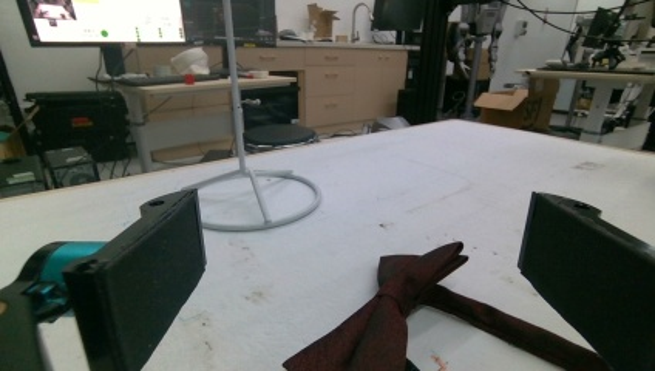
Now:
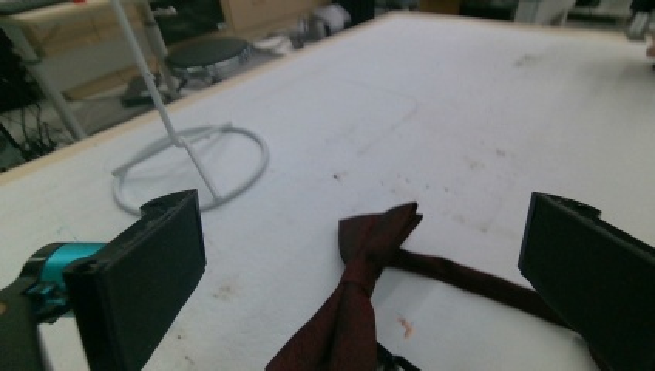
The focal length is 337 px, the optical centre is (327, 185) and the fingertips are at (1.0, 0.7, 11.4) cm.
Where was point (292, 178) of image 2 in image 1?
[340, 220]
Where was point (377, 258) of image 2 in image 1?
[416, 285]
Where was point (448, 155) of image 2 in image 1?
[499, 226]
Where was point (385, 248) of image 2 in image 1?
[425, 277]
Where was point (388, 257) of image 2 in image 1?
[427, 291]
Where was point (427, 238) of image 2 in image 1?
[471, 290]
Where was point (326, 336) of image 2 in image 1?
[353, 339]
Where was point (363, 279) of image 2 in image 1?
[400, 296]
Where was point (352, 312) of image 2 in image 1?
[384, 319]
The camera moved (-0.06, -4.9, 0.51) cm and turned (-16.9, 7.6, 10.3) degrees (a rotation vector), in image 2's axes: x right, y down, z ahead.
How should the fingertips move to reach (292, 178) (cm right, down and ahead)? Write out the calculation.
Same point in image 1: (340, 220)
Lens distortion: small
Without the rotation = (340, 220) rotated by (16.9, -7.6, -10.3) degrees = (292, 121)
Parallax in y = 121 - 178 = -57 px
Pixels from centre = 121 - 185 = -64 px
Depth = (focal length × move down - pixels from centre × move ahead) / parallax = (337 × (-4.9) - (-64) × 0.51) / (-57) = (-1651.3 - (-32.64)) / (-57) = -1618.66 / (-57) = 28.4 cm
Right of the camera = (x - centre x) × depth / focal length = (292 - 327) × 28.4 / 337 = -2.9 cm
Down from the camera = (y - centre y) × depth / focal length = (178 - 185) × 28.4 / 337 = -0.6 cm
Offset = (right, down, depth) - fingertips = (-2.9, -0.6, 28.4) - (1.0, 0.7, 11.4) = (-3.9, -1.3, 17.0) cm
Between the fingers? no
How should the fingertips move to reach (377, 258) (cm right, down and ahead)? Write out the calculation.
Same point in image 1: (416, 285)
Lens distortion: small
Without the rotation = (416, 285) rotated by (16.9, -7.6, -10.3) degrees = (374, 170)
Parallax in y = 170 - 258 = -88 px
Pixels from centre = 170 - 185 = -15 px
Depth = (focal length × move down - pixels from centre × move ahead) / parallax = (337 × (-4.9) - (-15) × 0.51) / (-88) = (-1651.3 - (-7.65)) / (-88) = -1643.65 / (-88) = 18.7 cm
Right of the camera = (x - centre x) × depth / focal length = (377 - 327) × 18.7 / 337 = 2.8 cm
Down from the camera = (y - centre y) × depth / focal length = (258 - 185) × 18.7 / 337 = 4.1 cm
Offset = (right, down, depth) - fingertips = (2.8, 4.1, 18.7) - (1.0, 0.7, 11.4) = (1.8, 3.4, 7.3) cm
Between the fingers? no
